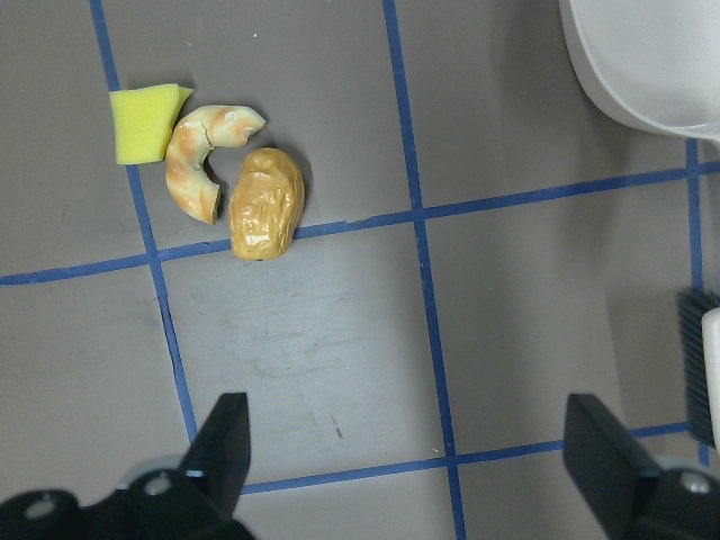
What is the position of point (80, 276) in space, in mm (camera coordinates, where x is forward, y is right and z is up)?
(466, -255, -7)

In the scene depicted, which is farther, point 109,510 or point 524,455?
point 524,455

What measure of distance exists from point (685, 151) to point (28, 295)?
23.48 inches

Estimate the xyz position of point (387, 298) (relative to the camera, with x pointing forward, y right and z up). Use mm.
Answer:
(467, 20, -27)

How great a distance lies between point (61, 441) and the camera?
1.592 ft

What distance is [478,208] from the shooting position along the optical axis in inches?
17.98

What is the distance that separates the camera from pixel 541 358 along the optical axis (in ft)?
1.55

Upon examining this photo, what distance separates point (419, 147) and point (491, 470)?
0.30 m

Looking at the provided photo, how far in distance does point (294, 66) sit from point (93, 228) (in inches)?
8.91

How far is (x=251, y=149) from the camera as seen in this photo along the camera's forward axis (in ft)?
1.48

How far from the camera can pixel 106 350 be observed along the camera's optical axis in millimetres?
474

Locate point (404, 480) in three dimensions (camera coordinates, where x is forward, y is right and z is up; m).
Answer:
(0.486, 0.037, -0.198)

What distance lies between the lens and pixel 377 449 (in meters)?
0.48

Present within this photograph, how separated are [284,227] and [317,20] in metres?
0.18

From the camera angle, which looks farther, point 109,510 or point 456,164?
point 456,164

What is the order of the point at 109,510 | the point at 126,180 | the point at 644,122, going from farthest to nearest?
the point at 126,180, the point at 644,122, the point at 109,510

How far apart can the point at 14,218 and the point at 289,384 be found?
0.29 m

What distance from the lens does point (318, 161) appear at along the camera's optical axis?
0.45 meters

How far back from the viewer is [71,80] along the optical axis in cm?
44.4

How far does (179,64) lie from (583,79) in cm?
34.0

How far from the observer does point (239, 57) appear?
44.1 centimetres

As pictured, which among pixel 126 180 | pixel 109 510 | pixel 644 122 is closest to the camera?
pixel 109 510

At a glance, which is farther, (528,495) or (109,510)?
(528,495)
